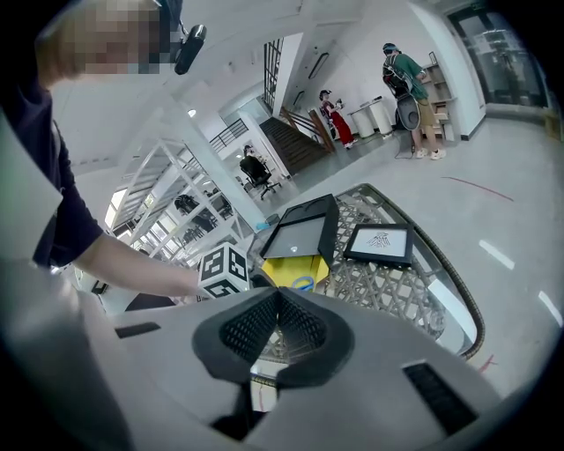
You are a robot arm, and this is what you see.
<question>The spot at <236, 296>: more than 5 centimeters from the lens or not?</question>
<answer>yes</answer>
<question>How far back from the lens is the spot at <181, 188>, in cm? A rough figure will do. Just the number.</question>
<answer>154</answer>
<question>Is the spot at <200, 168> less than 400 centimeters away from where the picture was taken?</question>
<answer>yes</answer>
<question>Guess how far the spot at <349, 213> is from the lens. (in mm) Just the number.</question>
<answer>432</answer>
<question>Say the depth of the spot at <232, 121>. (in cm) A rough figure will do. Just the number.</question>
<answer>455</answer>
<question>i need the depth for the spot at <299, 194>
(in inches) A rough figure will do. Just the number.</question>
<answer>80</answer>
